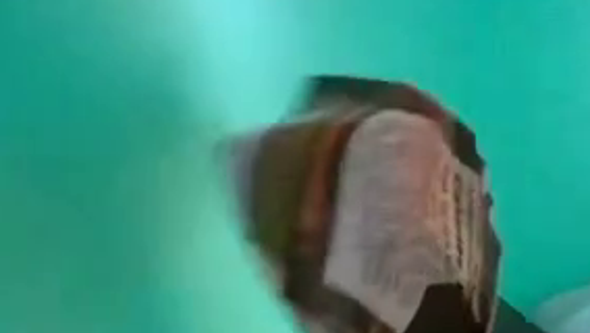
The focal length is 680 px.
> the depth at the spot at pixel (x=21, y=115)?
roughly 0.234 metres
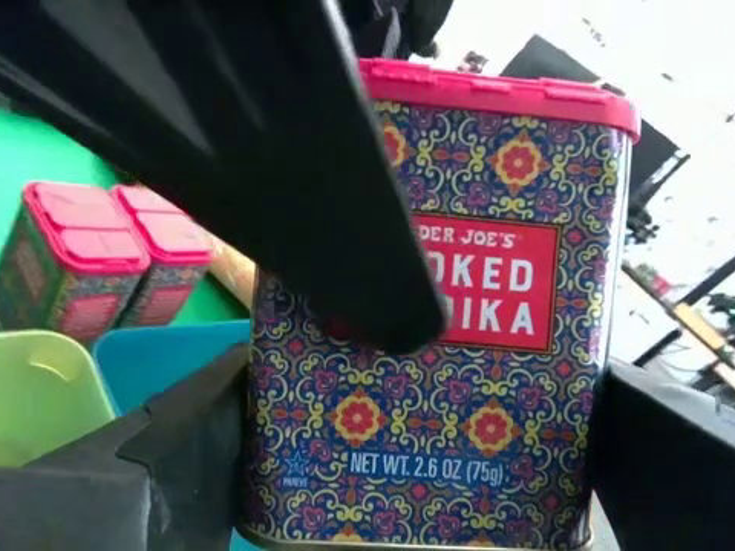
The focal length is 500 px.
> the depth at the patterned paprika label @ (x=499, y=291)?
roughly 0.079 metres
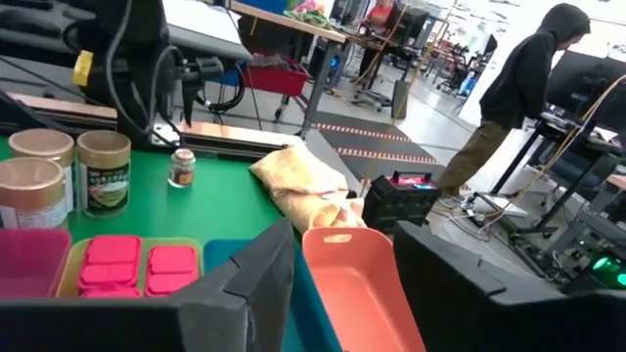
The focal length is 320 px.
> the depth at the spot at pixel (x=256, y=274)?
roughly 0.067 metres
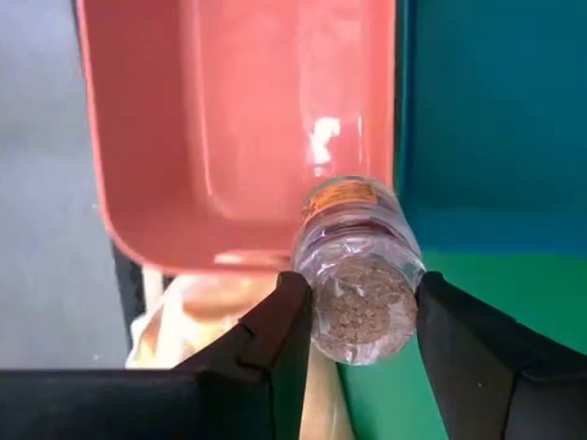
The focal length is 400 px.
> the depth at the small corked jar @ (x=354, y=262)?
roughly 0.095 metres
